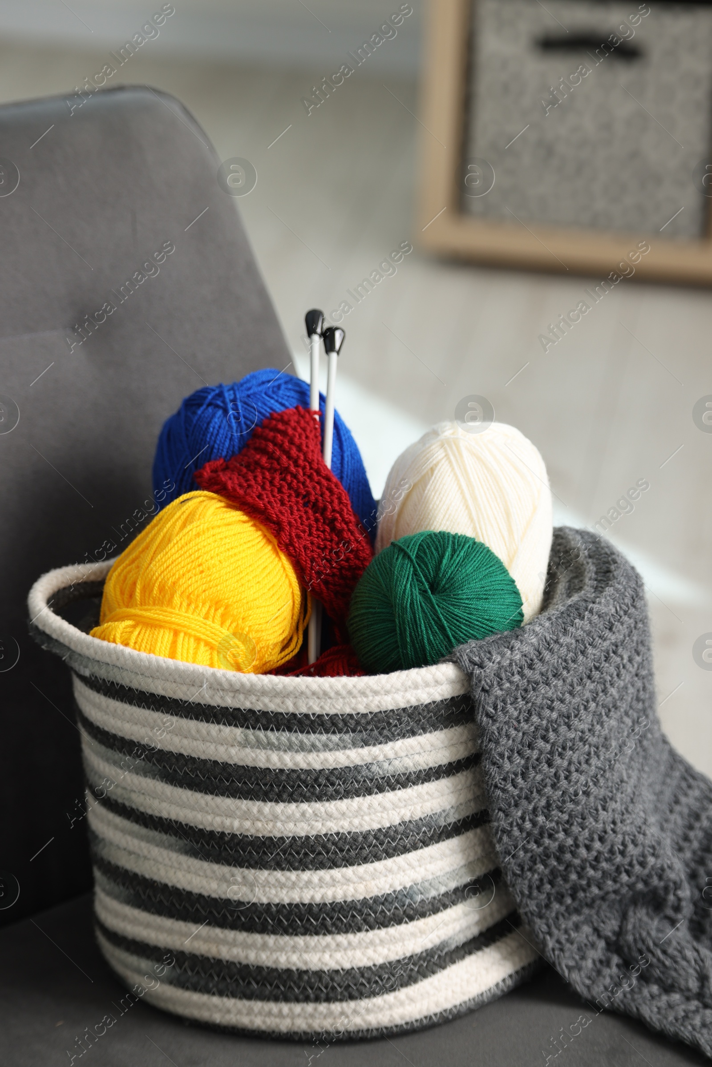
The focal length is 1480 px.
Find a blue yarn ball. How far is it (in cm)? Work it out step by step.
Pixel: (234, 429)
Edge pixels: (163, 425), (358, 450)
Apparent span = sqrt((358 - 163)**2 + (450 - 425)**2) = 197 px
True span ~ 11.7 cm
Depth = focal length * true span / apparent span = 1480 * 11.7 / 197 = 87.9 cm
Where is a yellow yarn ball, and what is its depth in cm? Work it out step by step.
Pixel: (205, 589)
Edge pixels: (111, 570), (308, 613)
Apparent span = sqrt((308 - 111)**2 + (613 - 570)**2) = 202 px
True span ~ 11.0 cm
Depth = focal length * true span / apparent span = 1480 * 11.0 / 202 = 80.6 cm
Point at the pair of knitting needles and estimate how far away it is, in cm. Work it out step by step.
Pixel: (327, 445)
Edge pixels: (311, 662), (320, 314)
Apparent span = sqrt((320 - 311)**2 + (662 - 314)**2) = 348 px
True span ~ 20.4 cm
Depth = focal length * true span / apparent span = 1480 * 20.4 / 348 = 86.8 cm
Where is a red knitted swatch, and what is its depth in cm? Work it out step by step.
Pixel: (298, 506)
Edge pixels: (253, 433), (347, 638)
Apparent span = sqrt((347 - 253)**2 + (638 - 433)**2) = 226 px
True span ~ 12.8 cm
Depth = focal length * true span / apparent span = 1480 * 12.8 / 226 = 83.8 cm
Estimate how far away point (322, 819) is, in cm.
77.2
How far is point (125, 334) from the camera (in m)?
0.988
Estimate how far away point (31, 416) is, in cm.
93.5
